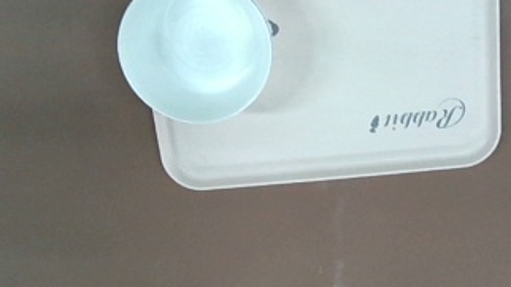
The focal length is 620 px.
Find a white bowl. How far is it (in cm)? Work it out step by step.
Position in the image: (195, 35)
Edge pixels: (118, 48), (270, 48)
Size in pixels = 270 - 118 = 152 px
Physical size ~ 11.8 cm
Depth = focal length * physical size / size in pixels = 620 * 11.8 / 152 = 48.1 cm
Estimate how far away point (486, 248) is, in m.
0.59
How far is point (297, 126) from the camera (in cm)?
55.6
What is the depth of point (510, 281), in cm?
60.6
